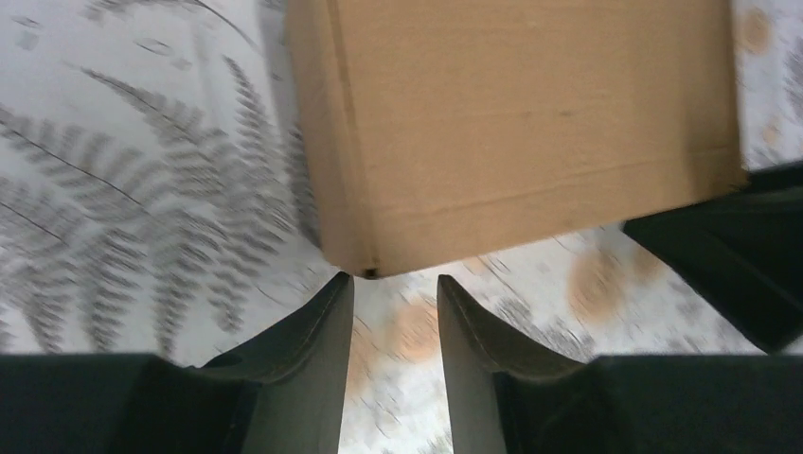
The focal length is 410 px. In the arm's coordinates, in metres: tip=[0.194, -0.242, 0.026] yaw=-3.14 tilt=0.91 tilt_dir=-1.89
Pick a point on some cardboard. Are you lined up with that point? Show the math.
Cardboard: pixel (517, 122)
Where the gripper would land if lowered straight down: (377, 275)
Error right in the picture ≈ 0.033 m
Error up in the picture ≈ 0.056 m
Picture right, in the arm's axes = (cos(yaw), sin(yaw)) = (cos(-3.14), sin(-3.14)) = (-1.000, -0.002)
Picture up, in the arm's axes = (-sin(yaw), cos(yaw)) = (0.002, -1.000)
Move = error right · picture right + error up · picture up = 0.033 · (-1.000, -0.002) + 0.056 · (0.002, -1.000) = (-0.033, -0.056) m
Goal = tip + move = (0.194, -0.242) + (-0.033, -0.056) = (0.161, -0.298) m
Length of the move = √((-0.033)² + (-0.056)²) = 0.065 m
Lined up (within 0.02 m)? 0.065 ≥ 0.02, so no
